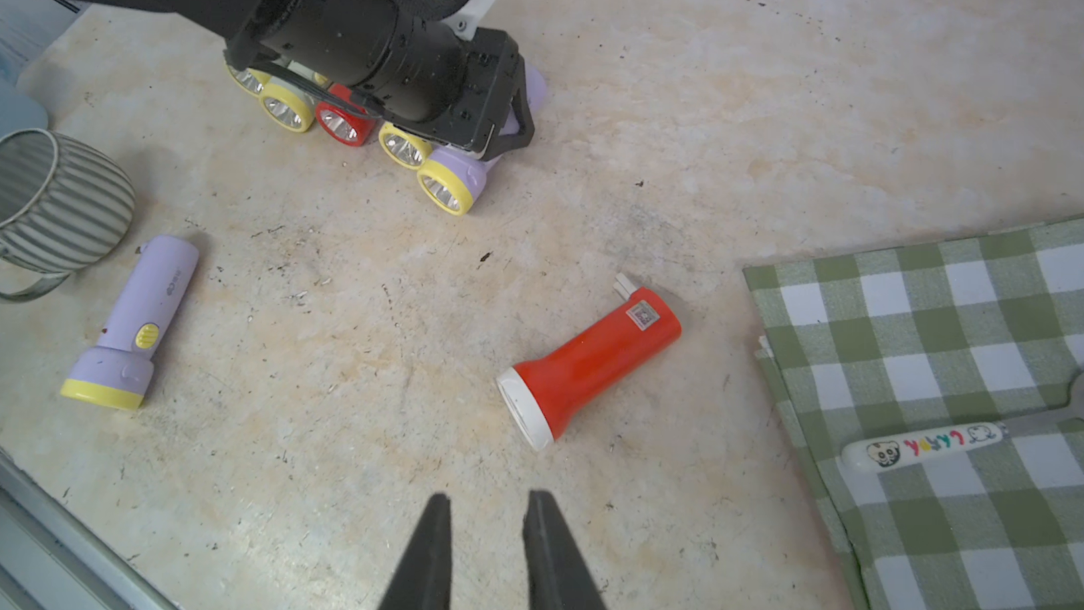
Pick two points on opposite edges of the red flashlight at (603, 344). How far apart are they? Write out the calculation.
Physical size ≈ 11.5 cm
Edge pixels: (514, 419), (661, 297)
Size in the image = √((661 − 514)² + (419 − 297)²) = 191 px
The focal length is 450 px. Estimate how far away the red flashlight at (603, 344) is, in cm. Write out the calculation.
Depth = focal length × physical size ÷ size in the image = 450 × 11.5 ÷ 191 = 27.1 cm
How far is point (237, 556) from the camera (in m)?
0.28
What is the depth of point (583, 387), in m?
0.26
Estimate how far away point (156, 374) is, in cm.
33.7
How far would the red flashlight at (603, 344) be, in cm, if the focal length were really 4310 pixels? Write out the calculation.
Depth = focal length × physical size ÷ size in the image = 4310 × 11.5 ÷ 191 = 259.5 cm
